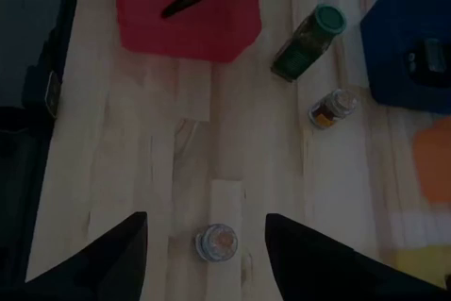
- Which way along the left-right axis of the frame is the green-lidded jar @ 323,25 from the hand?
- Right
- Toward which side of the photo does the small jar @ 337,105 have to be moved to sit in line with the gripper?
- Left
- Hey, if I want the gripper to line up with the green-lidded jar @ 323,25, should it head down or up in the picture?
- Up
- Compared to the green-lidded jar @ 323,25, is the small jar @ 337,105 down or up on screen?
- Down
